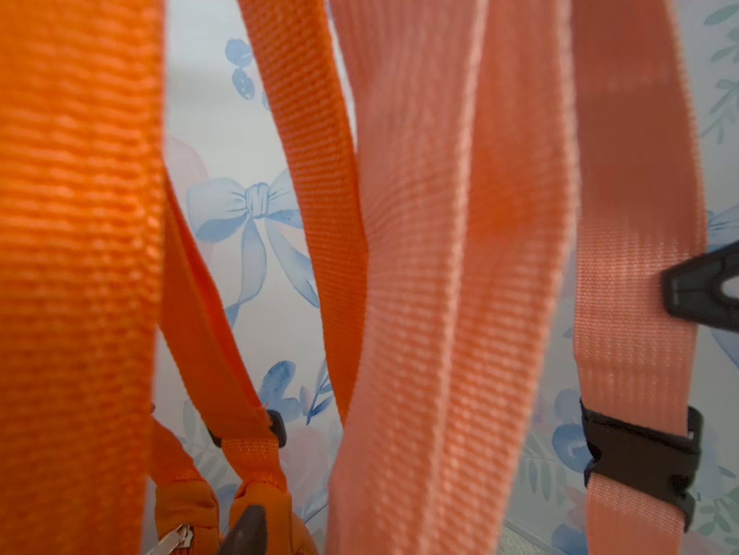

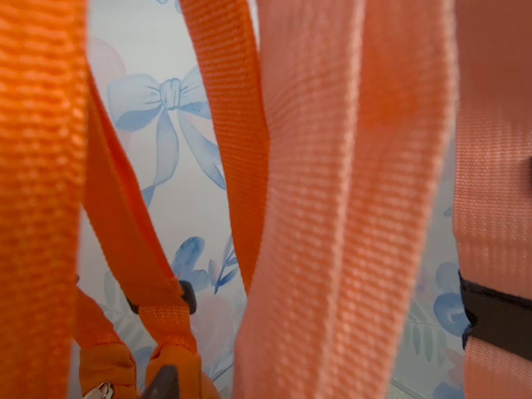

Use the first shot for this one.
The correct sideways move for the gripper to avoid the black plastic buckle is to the left.
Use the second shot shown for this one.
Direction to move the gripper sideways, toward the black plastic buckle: right.
